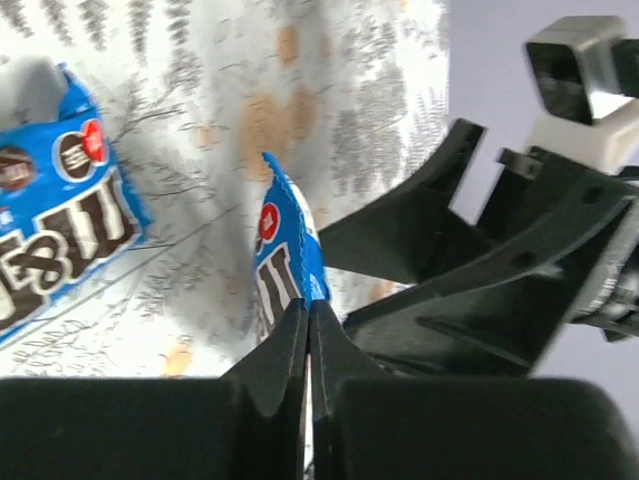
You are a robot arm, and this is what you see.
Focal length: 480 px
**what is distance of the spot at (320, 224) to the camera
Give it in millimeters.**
318

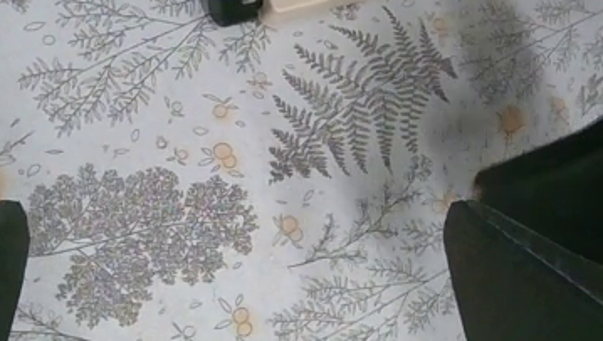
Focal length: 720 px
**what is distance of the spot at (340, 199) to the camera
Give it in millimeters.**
456

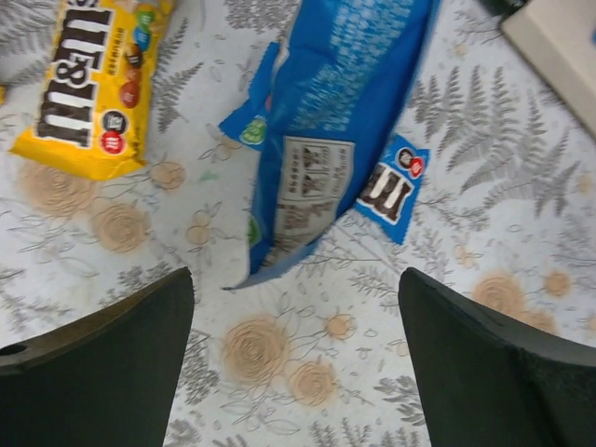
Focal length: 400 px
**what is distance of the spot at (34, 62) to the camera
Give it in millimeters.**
220

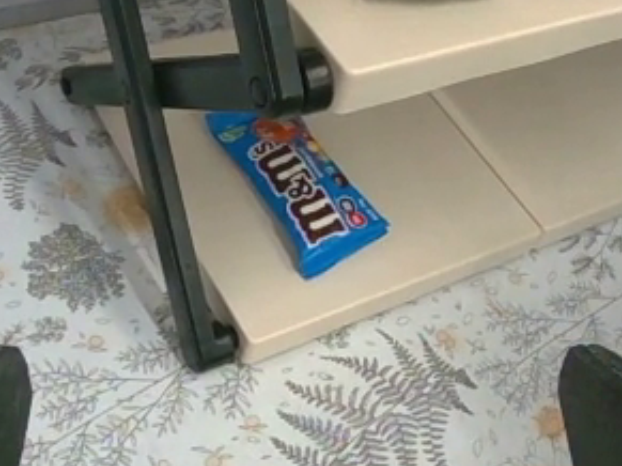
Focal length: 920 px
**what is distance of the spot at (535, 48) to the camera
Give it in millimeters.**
410

